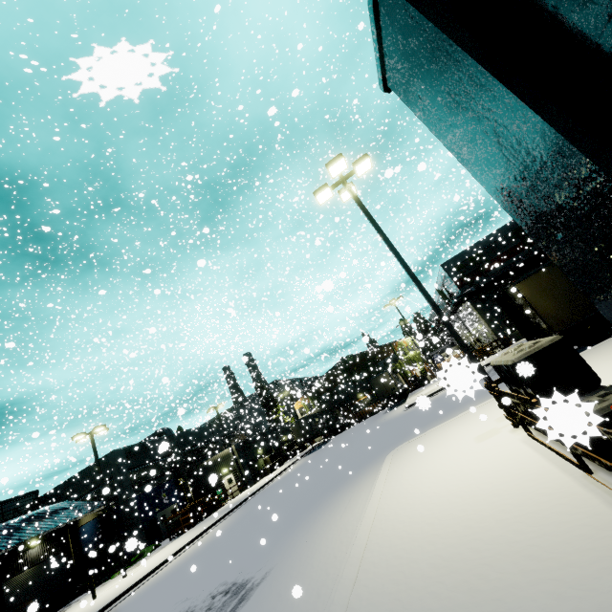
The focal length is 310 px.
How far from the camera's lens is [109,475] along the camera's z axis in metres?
31.8

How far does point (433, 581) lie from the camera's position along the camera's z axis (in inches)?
163

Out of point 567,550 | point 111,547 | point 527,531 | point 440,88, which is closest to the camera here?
point 440,88

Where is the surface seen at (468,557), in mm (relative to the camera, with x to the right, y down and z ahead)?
(2264, 3506, 4273)

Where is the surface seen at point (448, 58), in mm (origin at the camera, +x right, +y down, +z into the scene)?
(896, -1549, 1917)

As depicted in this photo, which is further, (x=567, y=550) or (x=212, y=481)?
(x=212, y=481)

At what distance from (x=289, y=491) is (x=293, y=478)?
17.2ft

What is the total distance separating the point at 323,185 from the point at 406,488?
1022 cm

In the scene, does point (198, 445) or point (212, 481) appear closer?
point (212, 481)

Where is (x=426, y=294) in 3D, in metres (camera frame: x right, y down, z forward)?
(3.89, -0.39, 9.91)

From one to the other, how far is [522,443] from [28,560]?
41561mm

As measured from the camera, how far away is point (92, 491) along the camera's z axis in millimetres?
32188

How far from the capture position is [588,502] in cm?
403

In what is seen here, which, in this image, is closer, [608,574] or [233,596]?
[608,574]

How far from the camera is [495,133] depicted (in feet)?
6.35

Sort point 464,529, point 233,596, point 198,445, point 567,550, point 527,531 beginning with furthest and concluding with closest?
point 198,445 > point 233,596 > point 464,529 > point 527,531 > point 567,550

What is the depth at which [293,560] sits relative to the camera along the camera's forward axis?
833cm

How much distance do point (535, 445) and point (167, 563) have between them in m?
20.9

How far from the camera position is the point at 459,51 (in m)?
1.80

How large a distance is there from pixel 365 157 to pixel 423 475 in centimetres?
1055

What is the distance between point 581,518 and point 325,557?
578 cm

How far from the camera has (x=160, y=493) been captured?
3384 cm

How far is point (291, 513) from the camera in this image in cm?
1375
